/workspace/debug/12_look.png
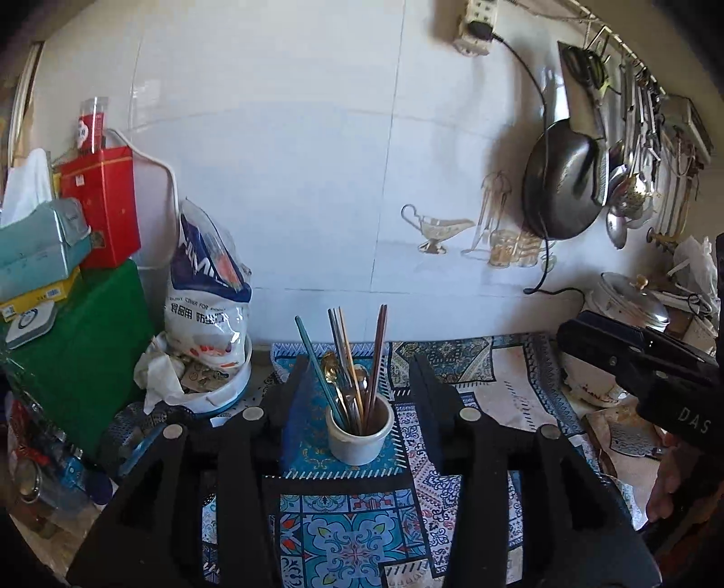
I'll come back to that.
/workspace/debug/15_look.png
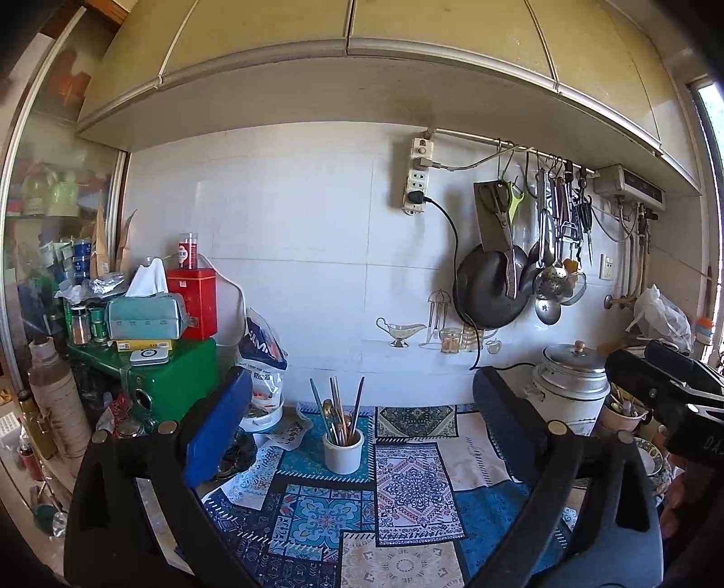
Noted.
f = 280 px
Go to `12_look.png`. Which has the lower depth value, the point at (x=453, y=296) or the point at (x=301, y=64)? The point at (x=301, y=64).
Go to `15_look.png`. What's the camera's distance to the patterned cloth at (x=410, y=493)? Approximately 49.0 centimeters.
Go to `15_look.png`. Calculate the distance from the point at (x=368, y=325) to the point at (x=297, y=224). Approximately 32.6 centimeters.
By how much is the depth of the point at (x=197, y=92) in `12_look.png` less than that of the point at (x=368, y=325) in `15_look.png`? 45.4 centimeters.
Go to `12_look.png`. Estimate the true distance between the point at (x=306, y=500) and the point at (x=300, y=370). Approximately 32.9 centimeters.
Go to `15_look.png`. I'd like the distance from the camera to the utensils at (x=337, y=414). Approximately 61.6 centimeters.
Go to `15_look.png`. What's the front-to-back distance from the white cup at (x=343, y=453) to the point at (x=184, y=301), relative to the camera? Approximately 10.3 centimeters.
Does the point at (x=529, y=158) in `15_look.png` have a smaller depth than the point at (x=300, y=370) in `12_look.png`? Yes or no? No.
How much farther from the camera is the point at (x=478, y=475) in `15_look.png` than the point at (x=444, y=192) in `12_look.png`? 11.5 centimeters.
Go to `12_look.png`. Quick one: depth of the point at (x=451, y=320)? Approximately 54.5 centimeters.
